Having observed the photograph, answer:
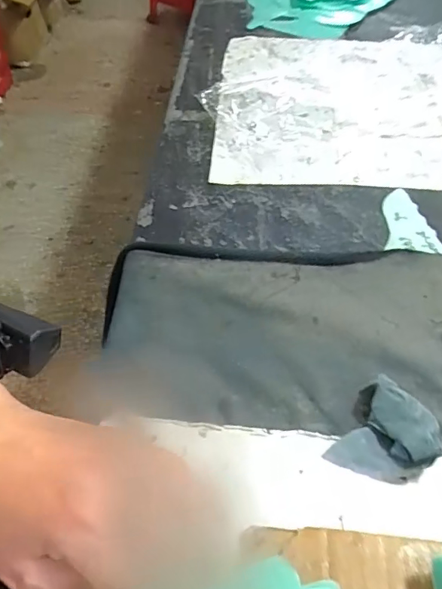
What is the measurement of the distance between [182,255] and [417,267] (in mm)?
202

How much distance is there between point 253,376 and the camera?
33.1 centimetres

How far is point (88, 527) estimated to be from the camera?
0.647 ft

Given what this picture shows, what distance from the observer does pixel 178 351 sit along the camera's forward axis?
352mm

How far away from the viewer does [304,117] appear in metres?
0.52

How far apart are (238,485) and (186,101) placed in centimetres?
44.5

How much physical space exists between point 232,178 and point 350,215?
122 millimetres

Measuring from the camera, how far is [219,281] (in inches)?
14.82

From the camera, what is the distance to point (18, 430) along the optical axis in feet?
0.76

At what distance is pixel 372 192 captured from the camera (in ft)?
1.45

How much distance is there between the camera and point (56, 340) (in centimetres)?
29.9

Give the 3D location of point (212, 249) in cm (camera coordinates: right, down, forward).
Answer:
(-0.7, -4.0, 40.0)

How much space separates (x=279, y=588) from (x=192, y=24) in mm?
698

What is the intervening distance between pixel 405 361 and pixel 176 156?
310 mm

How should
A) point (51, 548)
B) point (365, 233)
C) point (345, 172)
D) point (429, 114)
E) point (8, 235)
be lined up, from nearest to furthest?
point (51, 548) < point (365, 233) < point (345, 172) < point (429, 114) < point (8, 235)

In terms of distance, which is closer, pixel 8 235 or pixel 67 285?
pixel 67 285

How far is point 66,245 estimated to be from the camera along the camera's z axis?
136.0cm

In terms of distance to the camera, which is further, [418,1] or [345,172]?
[418,1]

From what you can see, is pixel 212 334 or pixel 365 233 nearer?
pixel 212 334

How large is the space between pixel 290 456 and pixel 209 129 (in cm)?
36.8

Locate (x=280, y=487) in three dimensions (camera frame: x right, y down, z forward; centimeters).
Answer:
(3.7, 12.1, 28.5)

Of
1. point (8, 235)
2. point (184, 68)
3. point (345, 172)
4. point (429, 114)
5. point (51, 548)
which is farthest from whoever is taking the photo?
point (8, 235)

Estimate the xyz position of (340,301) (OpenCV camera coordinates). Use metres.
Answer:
(0.096, 0.005, 0.364)
